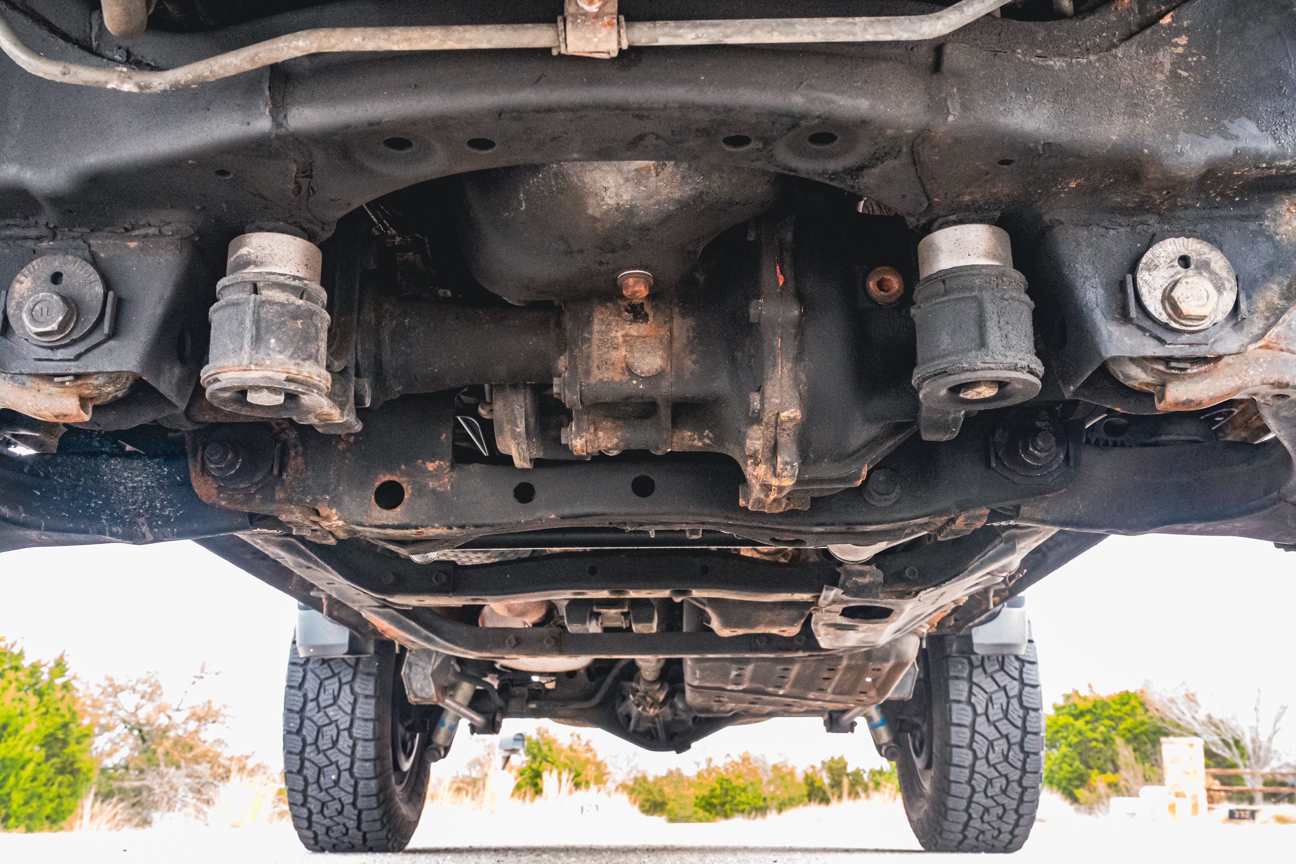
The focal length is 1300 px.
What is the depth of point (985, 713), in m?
2.920
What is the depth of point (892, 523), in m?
2.099
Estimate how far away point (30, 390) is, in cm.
183.2
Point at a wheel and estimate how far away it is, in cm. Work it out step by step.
Location: (971, 750)
Edges: (966, 851), (979, 657)
Apparent size = √((979 − 966)² + (851 − 657)²) = 194 px
Actual size ≈ 44.0 cm
Depth = focal length × actual size ÷ apparent size = 1300 × 44.0 ÷ 194 = 294.8 cm
